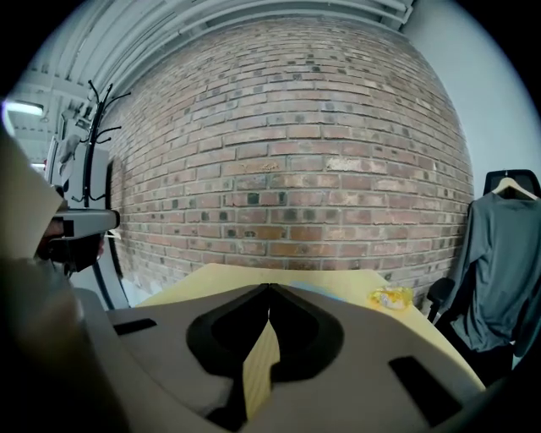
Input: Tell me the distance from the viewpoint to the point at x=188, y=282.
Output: 326 millimeters
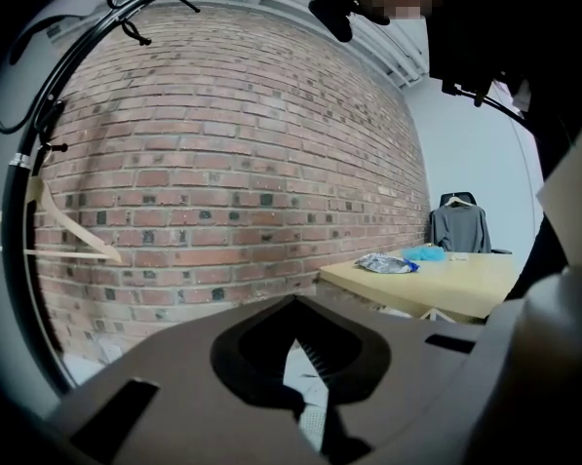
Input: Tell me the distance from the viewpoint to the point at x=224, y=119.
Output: 396 millimeters
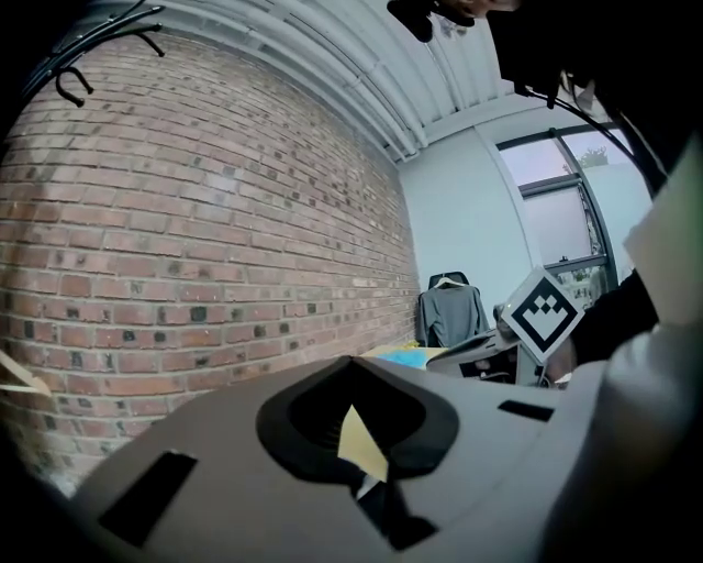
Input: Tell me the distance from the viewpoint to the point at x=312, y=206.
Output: 703 millimeters
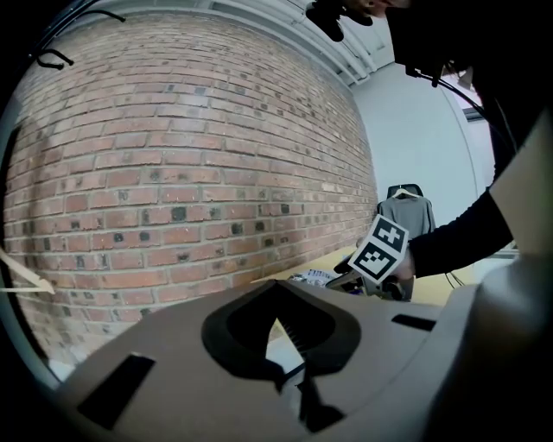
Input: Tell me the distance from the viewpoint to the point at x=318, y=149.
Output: 658 millimeters
